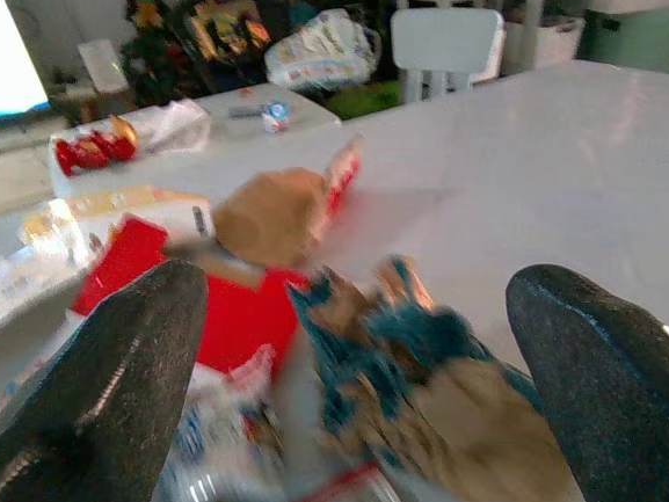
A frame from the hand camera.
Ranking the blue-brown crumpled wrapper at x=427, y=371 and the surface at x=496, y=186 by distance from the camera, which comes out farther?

the surface at x=496, y=186

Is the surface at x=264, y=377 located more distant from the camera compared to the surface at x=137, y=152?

no

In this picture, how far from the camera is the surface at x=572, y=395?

8.1 centimetres

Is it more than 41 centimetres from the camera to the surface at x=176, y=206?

no

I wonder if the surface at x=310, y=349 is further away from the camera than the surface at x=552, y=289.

yes

